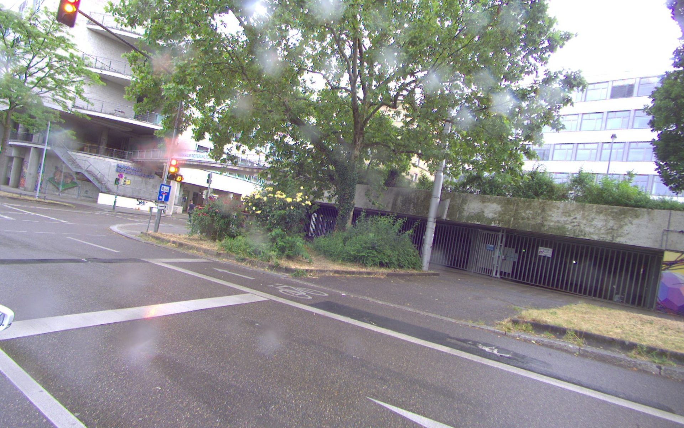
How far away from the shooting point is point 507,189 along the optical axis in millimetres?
18578

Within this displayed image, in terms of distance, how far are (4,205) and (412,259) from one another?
23.6 meters

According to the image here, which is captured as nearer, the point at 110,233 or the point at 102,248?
the point at 102,248

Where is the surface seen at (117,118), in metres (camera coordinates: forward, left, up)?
(36.23, 23.29, 10.39)

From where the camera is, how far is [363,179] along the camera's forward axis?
69.0 feet

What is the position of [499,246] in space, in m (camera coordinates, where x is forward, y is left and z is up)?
(18.72, -8.33, -1.21)

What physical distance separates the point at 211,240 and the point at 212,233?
10.5 inches

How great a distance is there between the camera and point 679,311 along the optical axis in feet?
43.8

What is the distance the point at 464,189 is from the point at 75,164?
39.1 m

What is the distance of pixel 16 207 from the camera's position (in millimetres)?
21040

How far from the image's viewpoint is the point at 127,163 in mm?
37744

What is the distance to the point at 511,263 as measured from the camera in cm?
1831

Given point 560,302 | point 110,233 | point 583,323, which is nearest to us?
point 583,323

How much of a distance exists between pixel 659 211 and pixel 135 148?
50.0m

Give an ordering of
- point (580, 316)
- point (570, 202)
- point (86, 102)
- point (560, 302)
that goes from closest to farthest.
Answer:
point (580, 316), point (560, 302), point (570, 202), point (86, 102)

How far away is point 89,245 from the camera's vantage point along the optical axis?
990 centimetres

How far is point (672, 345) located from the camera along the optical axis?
628 centimetres

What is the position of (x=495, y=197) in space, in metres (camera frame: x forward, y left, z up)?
(18.29, -7.90, 1.33)

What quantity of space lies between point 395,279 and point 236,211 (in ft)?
21.9

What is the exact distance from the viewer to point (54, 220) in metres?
16.1

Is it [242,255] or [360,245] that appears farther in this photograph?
[360,245]

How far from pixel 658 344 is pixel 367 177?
15.5m

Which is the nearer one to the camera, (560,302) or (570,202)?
(560,302)
